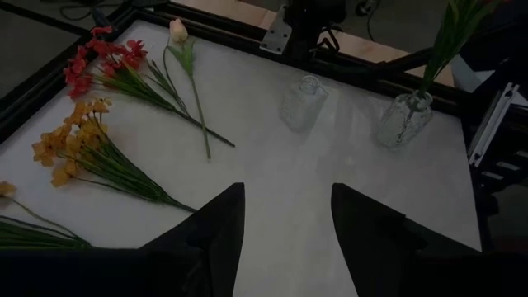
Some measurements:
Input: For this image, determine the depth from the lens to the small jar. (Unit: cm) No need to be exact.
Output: 43 centimetres.
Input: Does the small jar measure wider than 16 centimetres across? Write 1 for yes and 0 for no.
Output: 0
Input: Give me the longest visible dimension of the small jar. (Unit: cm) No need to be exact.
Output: 10 centimetres.
